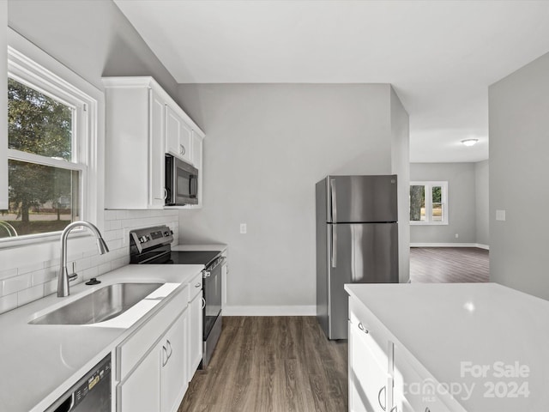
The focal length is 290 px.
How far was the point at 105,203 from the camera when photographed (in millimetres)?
2025

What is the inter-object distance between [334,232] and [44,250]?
2.21 meters

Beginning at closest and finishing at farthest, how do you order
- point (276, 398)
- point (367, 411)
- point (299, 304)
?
point (367, 411)
point (276, 398)
point (299, 304)

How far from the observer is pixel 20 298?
1314 millimetres

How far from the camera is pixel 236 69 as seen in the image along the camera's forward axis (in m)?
3.22

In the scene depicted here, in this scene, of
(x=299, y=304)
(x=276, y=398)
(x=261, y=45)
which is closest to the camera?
(x=276, y=398)

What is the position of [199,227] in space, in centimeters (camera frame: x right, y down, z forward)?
(-90, 26, 354)

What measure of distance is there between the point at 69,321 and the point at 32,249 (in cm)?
38

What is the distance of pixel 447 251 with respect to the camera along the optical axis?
28.7 feet

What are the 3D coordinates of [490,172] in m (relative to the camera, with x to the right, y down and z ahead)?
(2.68, -0.41, 3.65)

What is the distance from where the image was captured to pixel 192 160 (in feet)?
10.1

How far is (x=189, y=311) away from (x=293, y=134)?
238cm

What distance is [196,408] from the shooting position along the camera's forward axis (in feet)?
6.31

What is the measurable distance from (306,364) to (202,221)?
76.3 inches

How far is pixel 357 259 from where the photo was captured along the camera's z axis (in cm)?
285

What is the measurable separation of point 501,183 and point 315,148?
223cm

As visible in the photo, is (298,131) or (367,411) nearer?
(367,411)

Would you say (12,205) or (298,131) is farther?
(298,131)

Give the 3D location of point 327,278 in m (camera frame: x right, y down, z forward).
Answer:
(0.53, 0.72, 2.93)

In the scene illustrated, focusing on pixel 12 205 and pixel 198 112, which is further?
pixel 198 112

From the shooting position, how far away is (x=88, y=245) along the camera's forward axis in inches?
69.3

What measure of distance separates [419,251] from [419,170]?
263cm

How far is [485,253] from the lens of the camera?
827cm
